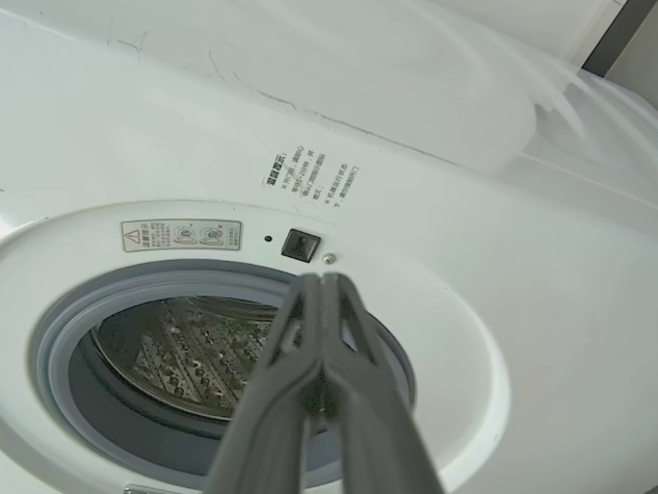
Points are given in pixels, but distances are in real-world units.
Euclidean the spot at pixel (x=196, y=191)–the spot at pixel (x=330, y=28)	196 millimeters
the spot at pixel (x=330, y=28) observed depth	409 millimeters
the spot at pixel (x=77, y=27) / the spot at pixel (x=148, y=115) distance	52 millimeters
